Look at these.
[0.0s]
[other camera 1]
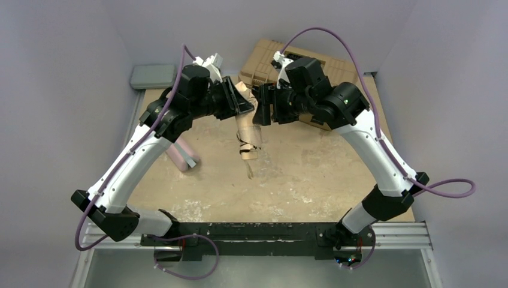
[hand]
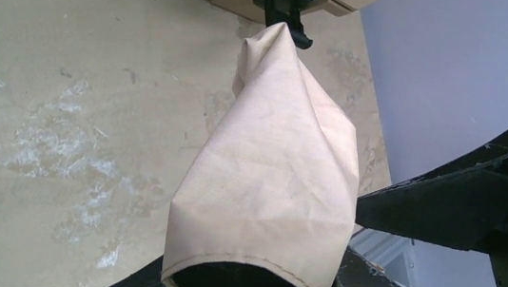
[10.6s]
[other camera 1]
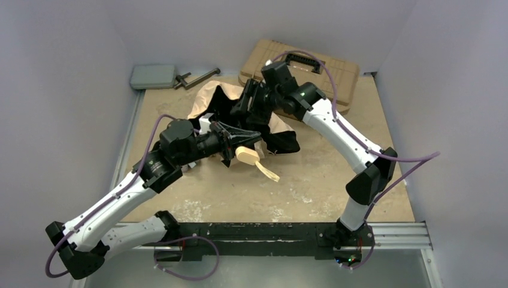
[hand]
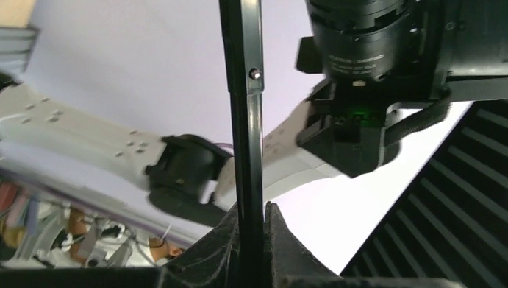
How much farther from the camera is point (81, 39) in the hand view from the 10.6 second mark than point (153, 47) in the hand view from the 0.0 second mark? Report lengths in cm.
16.0 centimetres.
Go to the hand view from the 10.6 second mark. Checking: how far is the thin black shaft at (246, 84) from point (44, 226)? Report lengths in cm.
About 117.3 centimetres.
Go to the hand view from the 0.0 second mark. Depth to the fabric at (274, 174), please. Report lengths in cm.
About 8.1 centimetres.
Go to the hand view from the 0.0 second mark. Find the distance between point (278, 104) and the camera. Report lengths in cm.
About 9.4 centimetres.
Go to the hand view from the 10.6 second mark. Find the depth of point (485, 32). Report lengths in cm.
About 17.1 centimetres.
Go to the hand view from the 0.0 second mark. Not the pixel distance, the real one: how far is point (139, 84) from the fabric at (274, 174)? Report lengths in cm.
About 44.5 centimetres.
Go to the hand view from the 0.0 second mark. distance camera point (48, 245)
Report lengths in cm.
About 43.0 centimetres.
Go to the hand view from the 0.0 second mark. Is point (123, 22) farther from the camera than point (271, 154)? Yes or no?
Yes.
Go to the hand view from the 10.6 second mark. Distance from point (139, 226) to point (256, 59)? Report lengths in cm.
About 77.6 centimetres.
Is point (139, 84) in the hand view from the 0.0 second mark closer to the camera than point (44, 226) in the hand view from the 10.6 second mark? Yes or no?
Yes.
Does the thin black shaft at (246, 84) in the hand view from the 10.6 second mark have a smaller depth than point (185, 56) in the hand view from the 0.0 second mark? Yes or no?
Yes.
